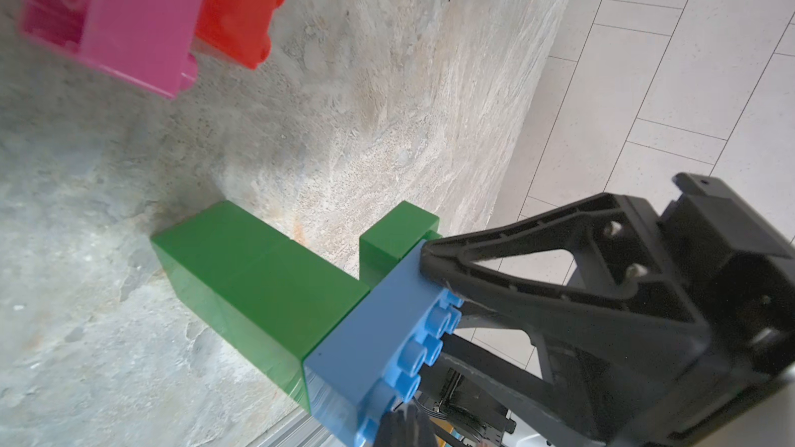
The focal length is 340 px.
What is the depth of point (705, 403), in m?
0.099
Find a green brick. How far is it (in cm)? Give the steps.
Pixel: (406, 225)
Edge pixels: (359, 266), (429, 212)
Size in the image = √((429 − 359)² + (266 − 212)²) = 88 px
Actual size ≈ 3.7 cm
Distance from the camera = focal length × actual size / size in the image = 340 × 3.7 / 88 = 14.3 cm
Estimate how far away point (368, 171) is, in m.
0.215
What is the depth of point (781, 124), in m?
0.494
